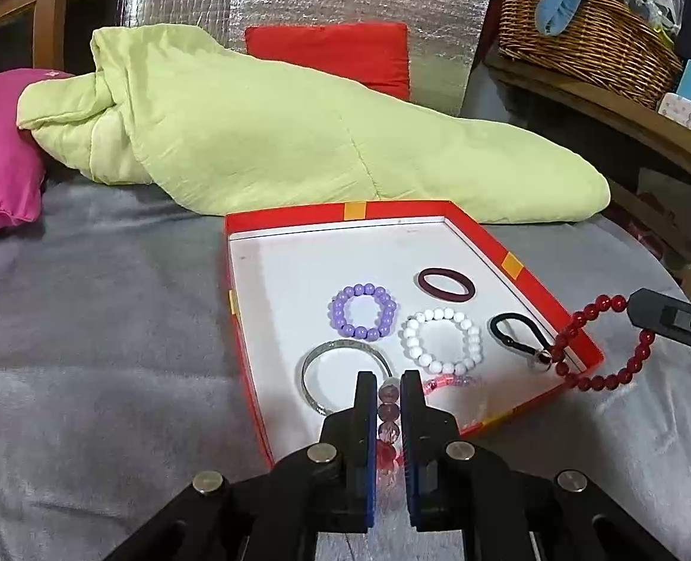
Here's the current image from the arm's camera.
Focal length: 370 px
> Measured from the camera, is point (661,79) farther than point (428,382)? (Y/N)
Y.
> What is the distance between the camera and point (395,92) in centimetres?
81.2 cm.
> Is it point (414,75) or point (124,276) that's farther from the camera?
Point (414,75).
